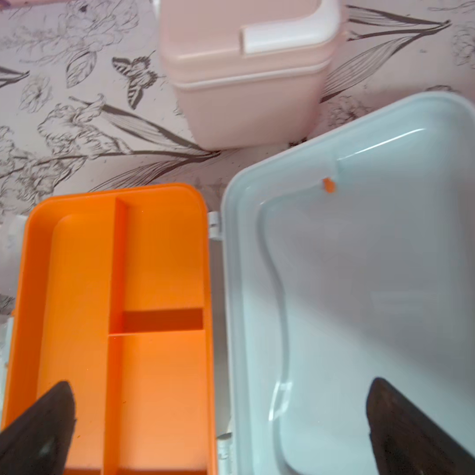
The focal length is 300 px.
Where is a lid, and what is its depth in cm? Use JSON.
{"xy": [239, 25], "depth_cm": 23.9}
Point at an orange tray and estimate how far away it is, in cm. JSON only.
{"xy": [113, 305], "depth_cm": 23.8}
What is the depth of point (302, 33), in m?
0.23
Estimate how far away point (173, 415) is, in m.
0.22
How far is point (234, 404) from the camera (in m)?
0.20
